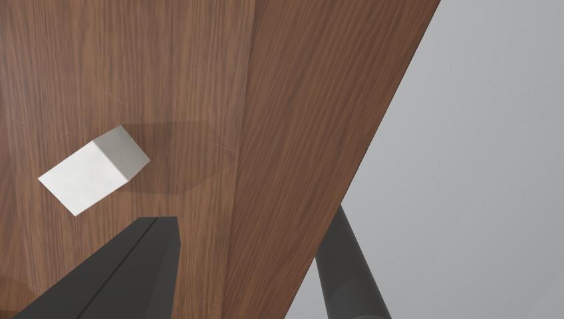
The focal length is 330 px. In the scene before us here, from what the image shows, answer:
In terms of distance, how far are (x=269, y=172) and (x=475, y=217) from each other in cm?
121.1

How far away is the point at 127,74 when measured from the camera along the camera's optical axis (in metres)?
0.339

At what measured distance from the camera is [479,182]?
1235 millimetres

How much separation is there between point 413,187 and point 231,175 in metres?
1.021

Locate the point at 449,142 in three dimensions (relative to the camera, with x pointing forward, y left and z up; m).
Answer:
(1.177, -0.606, 0.061)

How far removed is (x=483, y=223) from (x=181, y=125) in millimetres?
1339

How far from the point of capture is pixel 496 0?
1025 mm

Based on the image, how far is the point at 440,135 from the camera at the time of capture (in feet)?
3.828

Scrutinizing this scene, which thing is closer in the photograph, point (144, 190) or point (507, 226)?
point (144, 190)

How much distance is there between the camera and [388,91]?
35.8 centimetres

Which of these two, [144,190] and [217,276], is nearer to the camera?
[144,190]

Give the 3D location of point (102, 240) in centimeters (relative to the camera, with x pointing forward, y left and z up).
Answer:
(40.4, 22.3, -10.0)

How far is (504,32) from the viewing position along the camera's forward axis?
3.469 feet

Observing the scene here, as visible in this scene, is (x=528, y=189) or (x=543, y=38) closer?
(x=543, y=38)

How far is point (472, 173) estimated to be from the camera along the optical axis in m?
1.222

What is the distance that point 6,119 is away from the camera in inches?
13.81

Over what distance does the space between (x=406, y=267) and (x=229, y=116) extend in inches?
49.26
